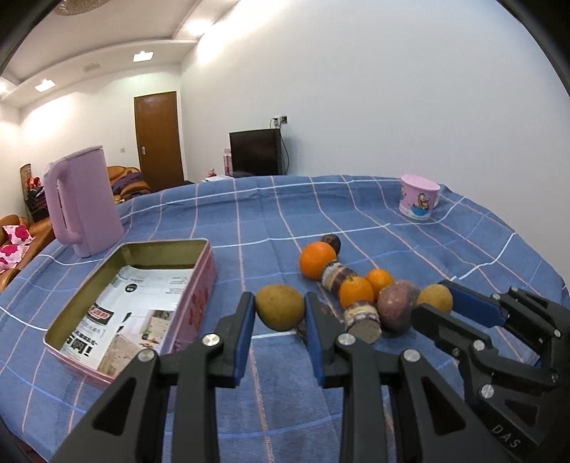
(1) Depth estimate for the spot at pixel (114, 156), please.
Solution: 294.2 cm
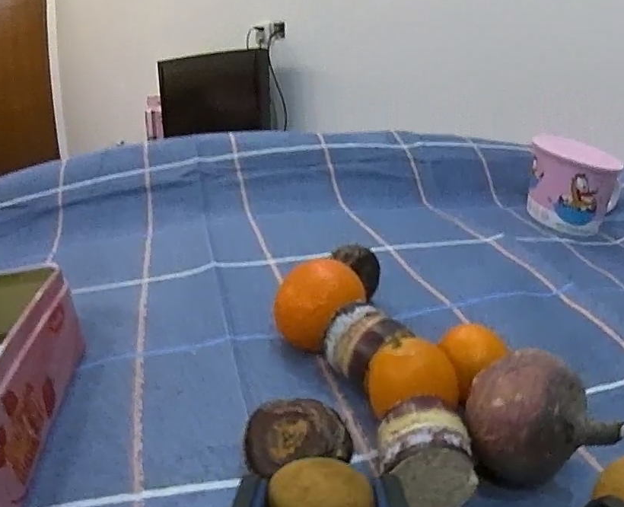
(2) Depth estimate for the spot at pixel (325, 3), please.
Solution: 148.5 cm
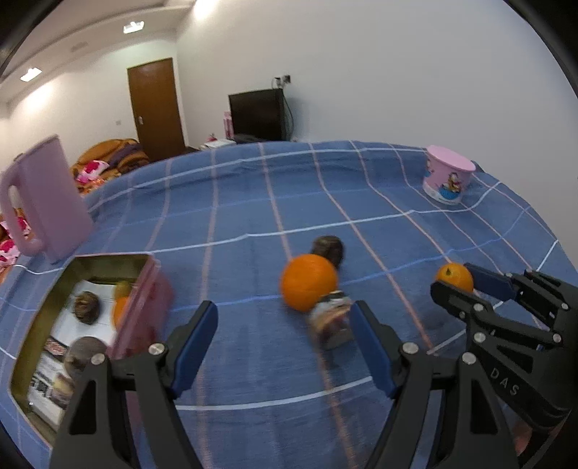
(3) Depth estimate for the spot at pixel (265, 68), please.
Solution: 140.1 cm
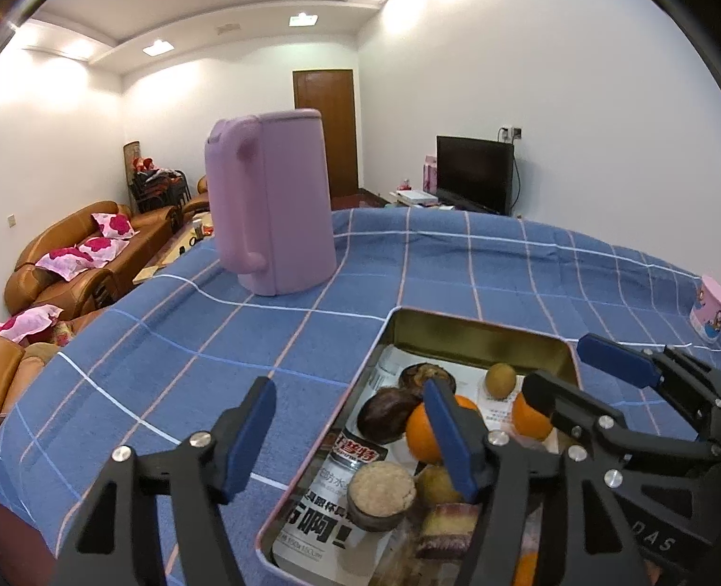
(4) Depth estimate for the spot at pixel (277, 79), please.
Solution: 316.3 cm
